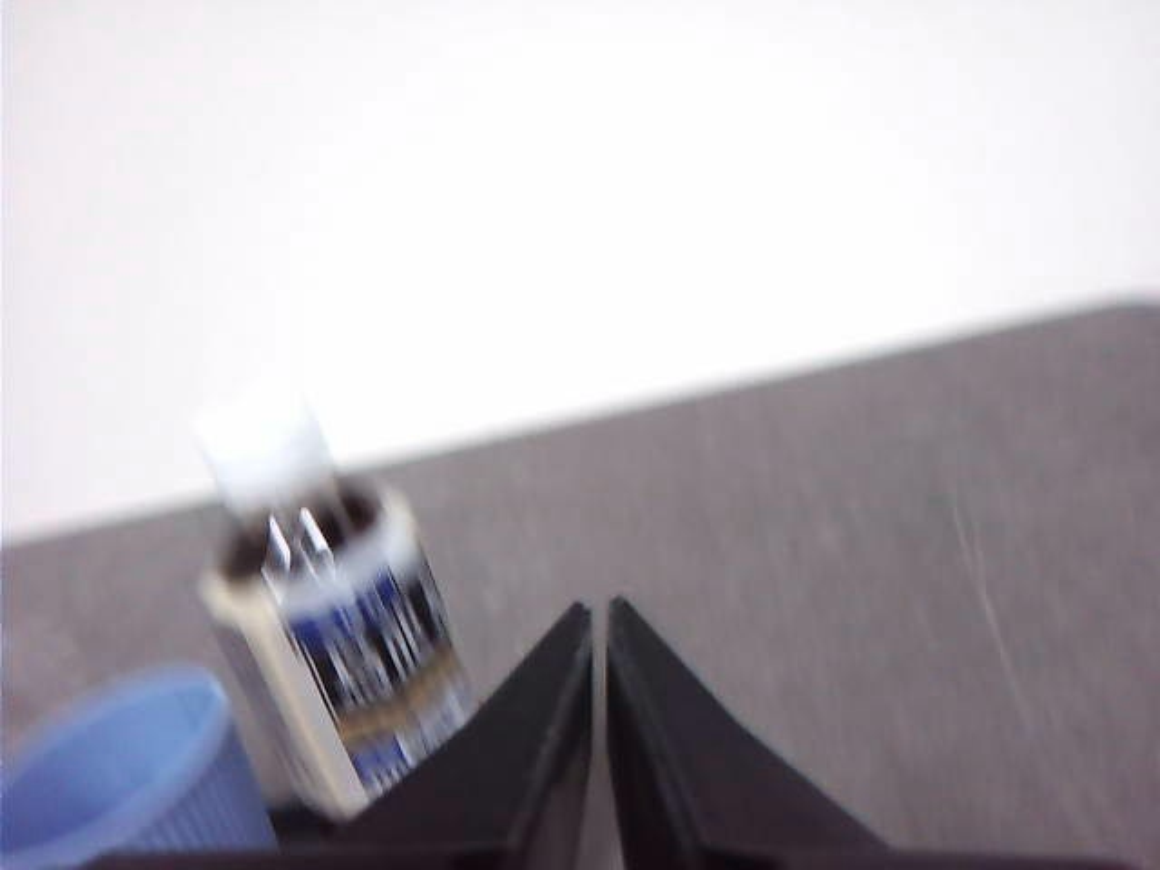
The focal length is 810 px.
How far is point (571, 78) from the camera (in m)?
0.633
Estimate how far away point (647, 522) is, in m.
0.543
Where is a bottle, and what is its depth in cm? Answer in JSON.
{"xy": [319, 593], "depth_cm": 22.5}
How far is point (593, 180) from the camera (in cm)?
66.3
